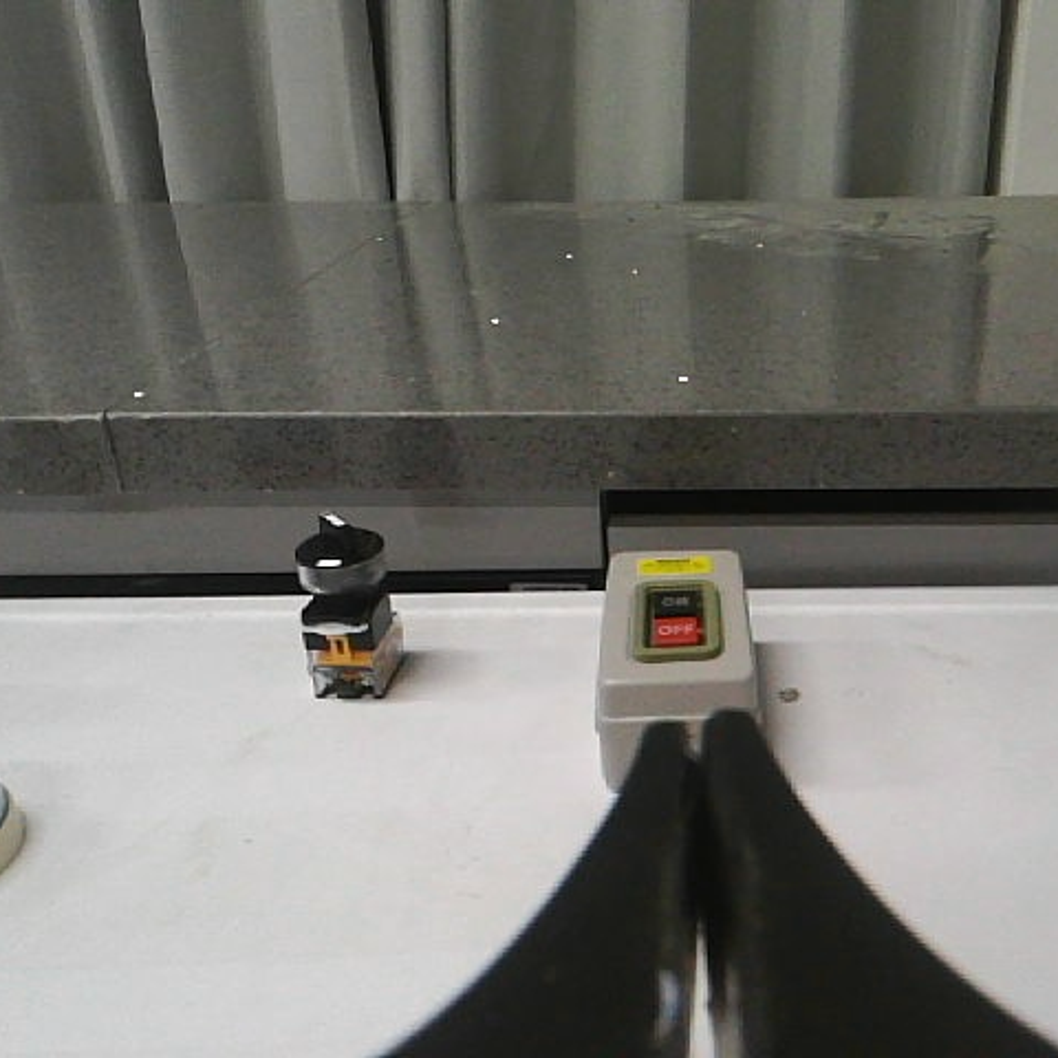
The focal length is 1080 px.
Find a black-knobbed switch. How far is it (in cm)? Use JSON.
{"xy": [351, 611], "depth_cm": 43.5}
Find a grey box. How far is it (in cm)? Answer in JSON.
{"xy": [675, 666], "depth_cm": 38.7}
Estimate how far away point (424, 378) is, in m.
0.542
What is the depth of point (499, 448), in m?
0.499
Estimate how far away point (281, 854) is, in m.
0.372
